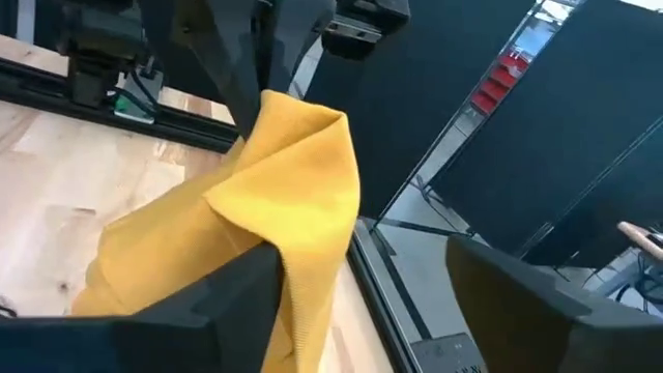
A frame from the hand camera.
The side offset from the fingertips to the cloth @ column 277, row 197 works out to 0.031 meters left.
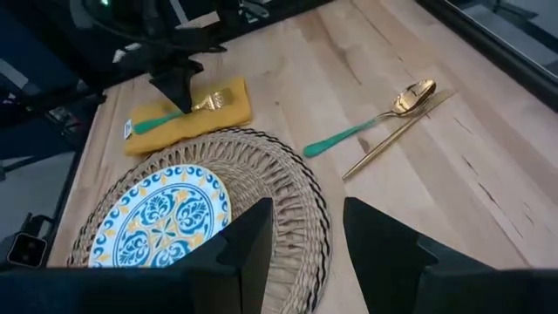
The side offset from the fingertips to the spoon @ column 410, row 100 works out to 0.167 meters right.
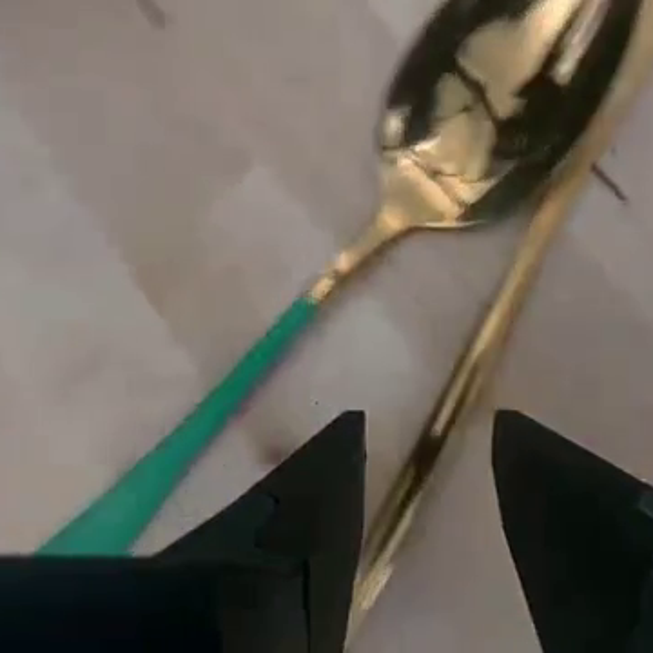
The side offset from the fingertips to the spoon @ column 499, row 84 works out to 0.018 meters right.
